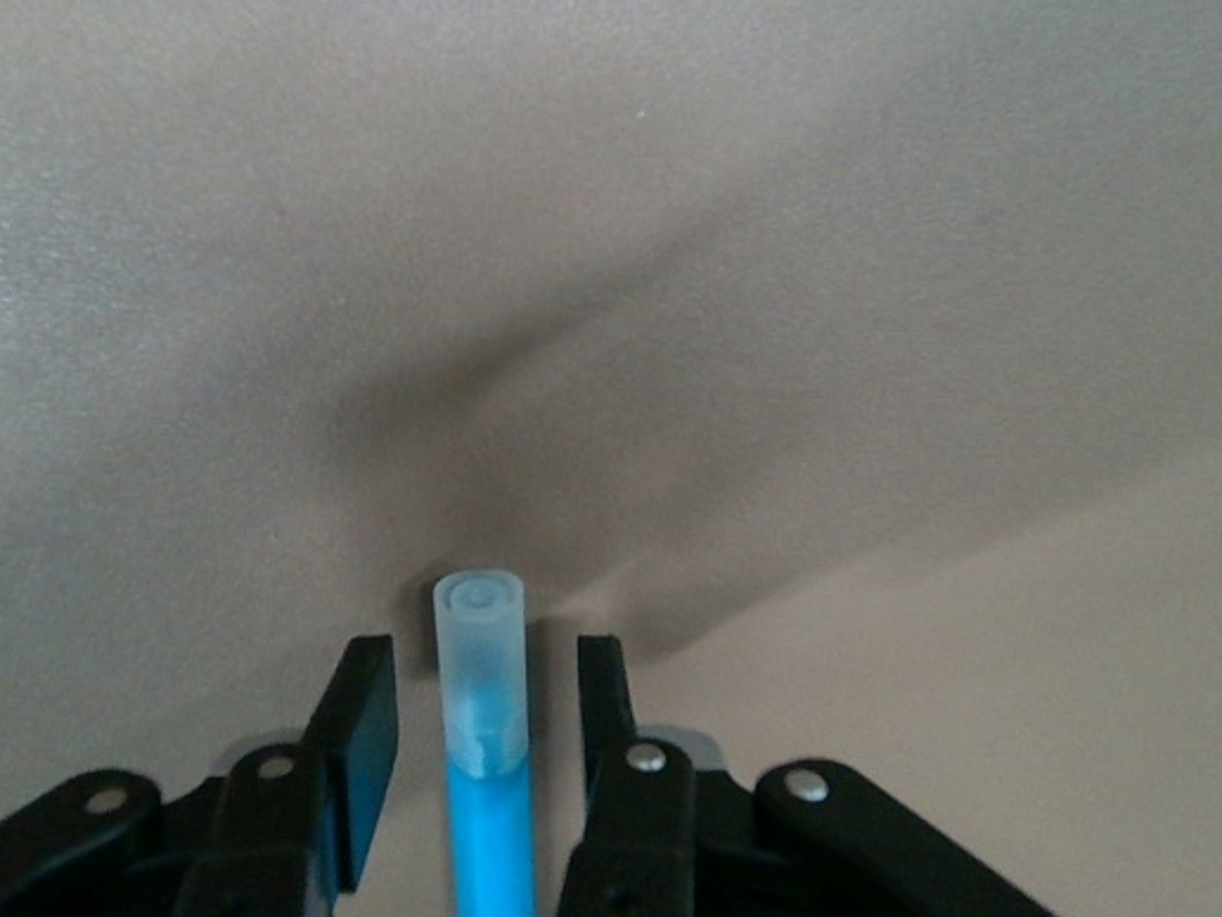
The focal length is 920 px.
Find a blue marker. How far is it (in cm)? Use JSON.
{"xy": [486, 823], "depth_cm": 15.6}
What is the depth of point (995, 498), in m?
0.17
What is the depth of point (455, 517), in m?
0.16
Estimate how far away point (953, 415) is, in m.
0.16
